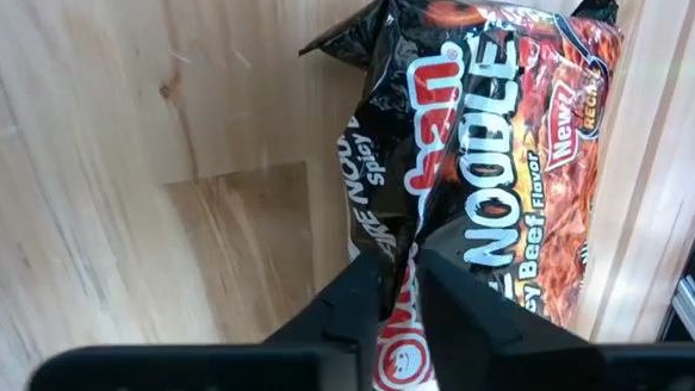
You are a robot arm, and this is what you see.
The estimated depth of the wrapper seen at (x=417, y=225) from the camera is 4 in.
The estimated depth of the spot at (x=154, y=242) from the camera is 4 in.
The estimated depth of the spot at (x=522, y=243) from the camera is 4 in.
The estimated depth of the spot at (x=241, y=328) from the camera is 5 in.
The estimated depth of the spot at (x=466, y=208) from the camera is 4 in.
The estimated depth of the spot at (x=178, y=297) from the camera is 5 in.
